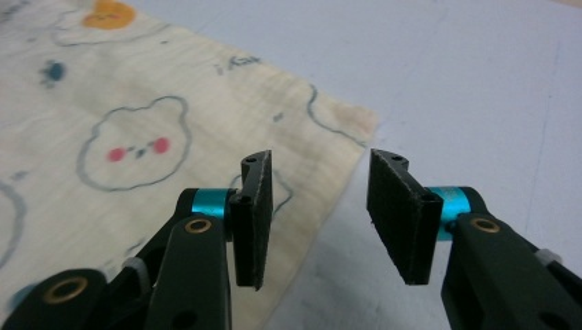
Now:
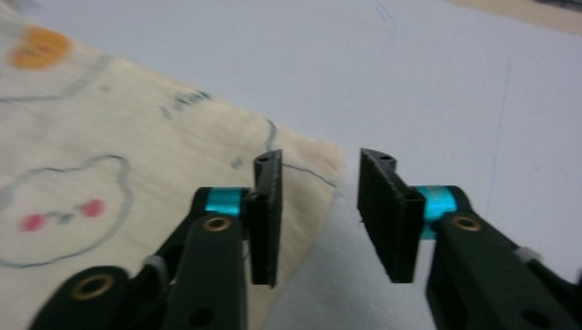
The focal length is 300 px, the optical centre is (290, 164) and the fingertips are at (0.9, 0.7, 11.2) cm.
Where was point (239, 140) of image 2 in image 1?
[283, 99]
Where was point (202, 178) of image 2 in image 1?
[248, 127]
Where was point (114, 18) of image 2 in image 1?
out of view
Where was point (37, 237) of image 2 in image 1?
[120, 167]
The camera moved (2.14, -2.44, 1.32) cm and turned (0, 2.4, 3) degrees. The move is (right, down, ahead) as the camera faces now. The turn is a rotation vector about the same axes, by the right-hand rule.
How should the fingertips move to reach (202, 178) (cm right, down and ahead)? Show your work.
Same point in image 1: (248, 127)
Lens distortion: small
Corrected for the turn = (248, 127) rotated by (0, -2.4, -3) degrees = (233, 129)
Parallax in y = 129 - 178 = -49 px
Pixels from centre = 129 - 164 = -35 px
Depth = (focal length * move down - pixels from centre * move ahead) / parallax = (300 * (-2.44) - (-35) * 1.32) / (-49) = (-732 - (-46.2)) / (-49) = -685.8 / (-49) = 14.0 cm
Right of the camera = (x - centre x) * depth / focal length = (202 - 290) * 14.0 / 300 = -4.1 cm
Down from the camera = (y - centre y) * depth / focal length = (178 - 164) * 14.0 / 300 = 0.7 cm
Offset = (right, down, depth) - fingertips = (-4.1, 0.7, 14.0) - (0.9, 0.7, 11.2) = (-5.0, 0.0, 2.8) cm
Would the fingertips close on that exact spot? no
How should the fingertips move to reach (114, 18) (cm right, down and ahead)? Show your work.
Same point in image 1: out of view, so can't triangulate
Depth: about 20.3 cm
Right of the camera: about -12.1 cm
Down from the camera: about -10.0 cm
Offset = (right, down, depth) - fingertips = (-12.1, -10.0, 20.3) - (0.9, 0.7, 11.2) = (-13.0, -10.7, 9.1) cm
Would the fingertips close on that exact spot? no
